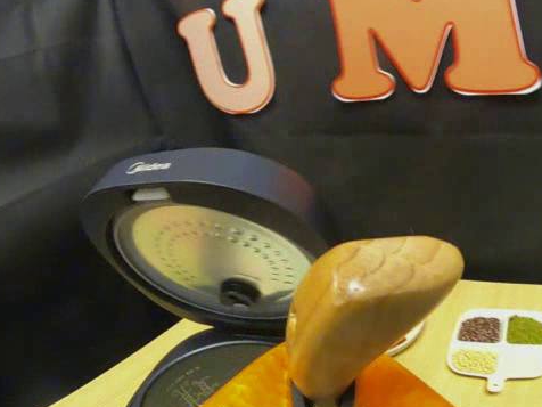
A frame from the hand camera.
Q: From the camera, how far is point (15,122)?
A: ~76cm
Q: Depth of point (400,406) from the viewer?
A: ~9cm
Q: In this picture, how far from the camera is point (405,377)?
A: ~10cm
